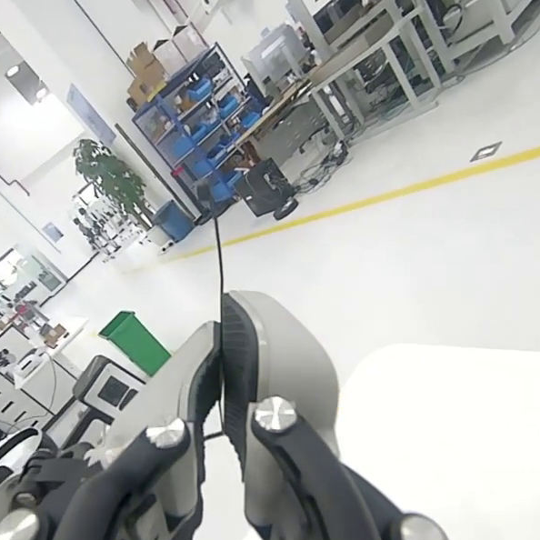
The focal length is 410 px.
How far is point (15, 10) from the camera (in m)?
4.188
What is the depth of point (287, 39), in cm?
368.1
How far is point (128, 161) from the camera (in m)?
5.100
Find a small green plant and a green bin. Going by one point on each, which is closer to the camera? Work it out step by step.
Small green plant: pixel (97, 164), depth ≈ 518.7 cm
Green bin: pixel (125, 330), depth ≈ 255.5 cm
Comparison: 255.5 < 518.7
Closer: green bin
